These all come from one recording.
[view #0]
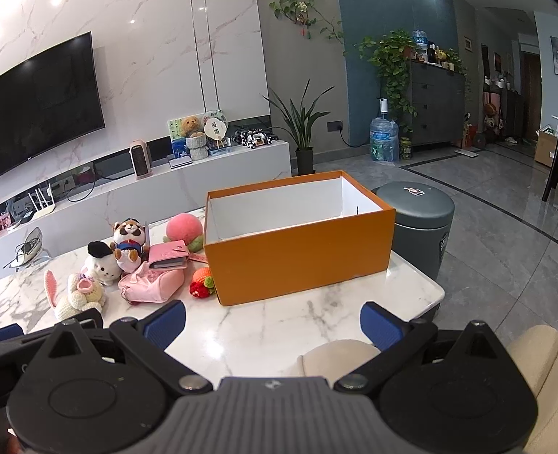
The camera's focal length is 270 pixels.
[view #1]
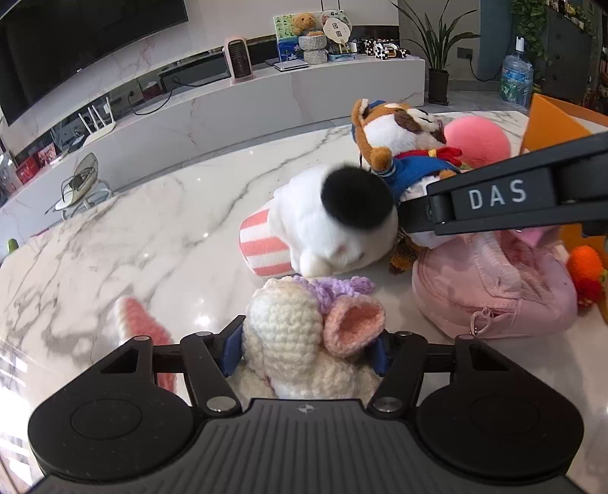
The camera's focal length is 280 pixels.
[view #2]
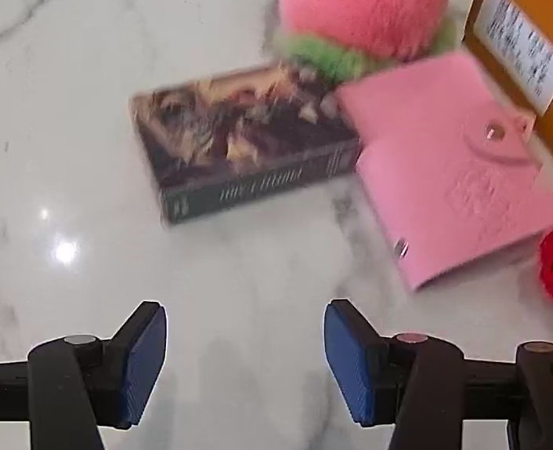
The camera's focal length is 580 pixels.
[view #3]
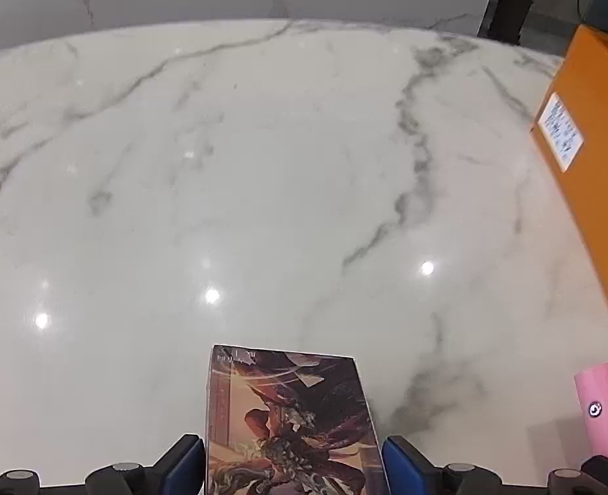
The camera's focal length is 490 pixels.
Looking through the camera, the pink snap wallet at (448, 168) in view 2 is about 0.240 m away.
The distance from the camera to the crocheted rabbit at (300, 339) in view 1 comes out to 0.097 m.
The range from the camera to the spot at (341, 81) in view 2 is 0.265 m.
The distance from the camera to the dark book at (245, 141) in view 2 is 0.237 m.
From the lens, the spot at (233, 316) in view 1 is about 0.206 m away.
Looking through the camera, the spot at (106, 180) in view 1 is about 1.198 m away.
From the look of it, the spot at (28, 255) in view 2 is 0.228 m from the camera.
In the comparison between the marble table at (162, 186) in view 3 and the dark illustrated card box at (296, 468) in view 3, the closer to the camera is the dark illustrated card box.
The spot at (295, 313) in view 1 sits 0.100 m from the camera.
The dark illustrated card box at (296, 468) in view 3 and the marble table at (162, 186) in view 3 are 0.213 m apart.
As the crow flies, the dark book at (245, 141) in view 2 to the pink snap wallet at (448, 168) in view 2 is 0.086 m.
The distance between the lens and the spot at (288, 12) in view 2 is 0.269 m.
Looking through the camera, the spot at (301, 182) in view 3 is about 0.310 m away.
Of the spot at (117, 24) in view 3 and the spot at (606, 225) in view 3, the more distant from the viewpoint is the spot at (117, 24) in view 3.
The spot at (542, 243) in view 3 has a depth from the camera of 0.306 m.
